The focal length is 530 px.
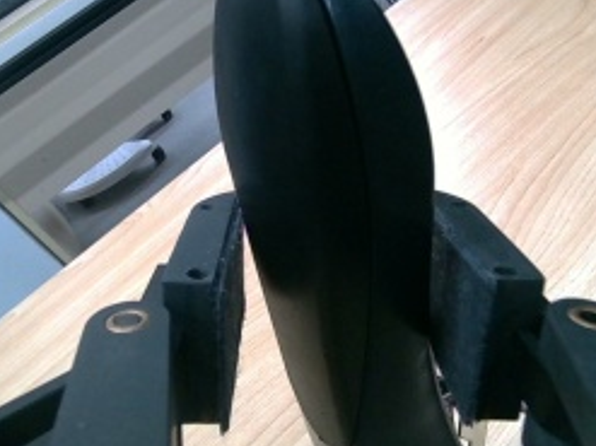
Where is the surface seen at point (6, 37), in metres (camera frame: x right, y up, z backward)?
(-0.668, 0.426, -1.151)

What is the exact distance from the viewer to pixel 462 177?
15.62 inches

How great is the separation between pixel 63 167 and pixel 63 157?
28mm

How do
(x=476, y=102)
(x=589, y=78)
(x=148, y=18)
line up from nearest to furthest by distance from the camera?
(x=589, y=78) → (x=476, y=102) → (x=148, y=18)

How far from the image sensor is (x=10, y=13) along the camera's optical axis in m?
1.39

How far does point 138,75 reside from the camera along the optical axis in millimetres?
1474

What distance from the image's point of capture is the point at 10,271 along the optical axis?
139.6 centimetres

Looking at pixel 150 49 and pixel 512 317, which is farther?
pixel 150 49

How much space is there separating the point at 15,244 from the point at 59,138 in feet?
1.02

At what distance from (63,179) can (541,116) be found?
135.3 cm

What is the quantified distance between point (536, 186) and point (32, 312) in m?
0.48

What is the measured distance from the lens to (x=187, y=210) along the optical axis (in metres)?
0.53

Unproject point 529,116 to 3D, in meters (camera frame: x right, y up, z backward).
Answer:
(0.180, 0.083, -0.411)

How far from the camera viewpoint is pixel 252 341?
373 millimetres

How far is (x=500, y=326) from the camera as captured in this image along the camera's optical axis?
0.07 meters

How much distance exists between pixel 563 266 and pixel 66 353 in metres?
0.39

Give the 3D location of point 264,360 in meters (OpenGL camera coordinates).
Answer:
(-0.023, -0.092, -0.356)

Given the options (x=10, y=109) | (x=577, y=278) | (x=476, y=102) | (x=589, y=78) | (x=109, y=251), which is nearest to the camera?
(x=577, y=278)

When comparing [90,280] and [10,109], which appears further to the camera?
[10,109]

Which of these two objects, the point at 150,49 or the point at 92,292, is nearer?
the point at 92,292

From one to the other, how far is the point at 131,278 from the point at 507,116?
1.175ft

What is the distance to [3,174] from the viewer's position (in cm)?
133.7

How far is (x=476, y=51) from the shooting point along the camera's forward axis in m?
0.51
